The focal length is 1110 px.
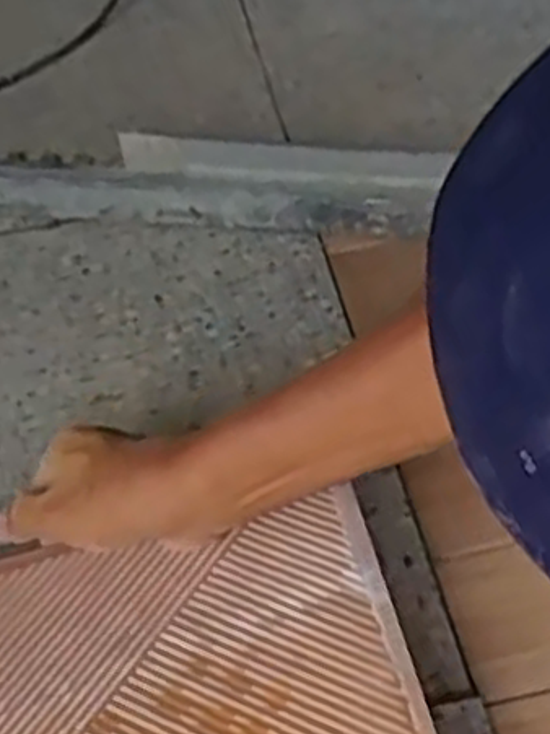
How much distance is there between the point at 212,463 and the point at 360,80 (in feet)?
1.884

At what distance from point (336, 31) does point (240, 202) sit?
28.9cm

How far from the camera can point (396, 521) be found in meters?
0.664

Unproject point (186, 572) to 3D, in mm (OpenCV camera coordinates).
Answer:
(-47, 108, 584)

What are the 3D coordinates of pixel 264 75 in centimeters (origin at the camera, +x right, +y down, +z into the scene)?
(-0.7, -25.8, 105.3)

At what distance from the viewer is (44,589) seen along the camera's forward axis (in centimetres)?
59.9

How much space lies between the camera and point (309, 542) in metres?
0.581

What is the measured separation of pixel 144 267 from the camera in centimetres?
87.3

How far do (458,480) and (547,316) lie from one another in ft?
1.465

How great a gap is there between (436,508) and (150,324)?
0.862 feet

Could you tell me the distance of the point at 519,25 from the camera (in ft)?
3.714

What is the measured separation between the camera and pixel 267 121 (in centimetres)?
100.8

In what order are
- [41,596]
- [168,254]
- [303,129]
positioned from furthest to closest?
[303,129]
[168,254]
[41,596]

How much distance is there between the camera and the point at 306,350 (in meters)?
0.787

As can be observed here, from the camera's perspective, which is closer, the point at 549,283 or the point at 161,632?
the point at 549,283

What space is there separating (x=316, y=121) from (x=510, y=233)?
784 millimetres

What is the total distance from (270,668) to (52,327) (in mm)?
361

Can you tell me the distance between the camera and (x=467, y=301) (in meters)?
0.251

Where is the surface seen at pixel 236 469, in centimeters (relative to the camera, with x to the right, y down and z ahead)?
(-1.9, 5.1, 55.2)

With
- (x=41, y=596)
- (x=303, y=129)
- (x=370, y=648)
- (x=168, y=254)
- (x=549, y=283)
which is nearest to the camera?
(x=549, y=283)

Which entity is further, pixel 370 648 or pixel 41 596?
pixel 41 596

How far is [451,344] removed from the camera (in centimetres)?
26.3

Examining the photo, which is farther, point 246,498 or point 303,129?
point 303,129
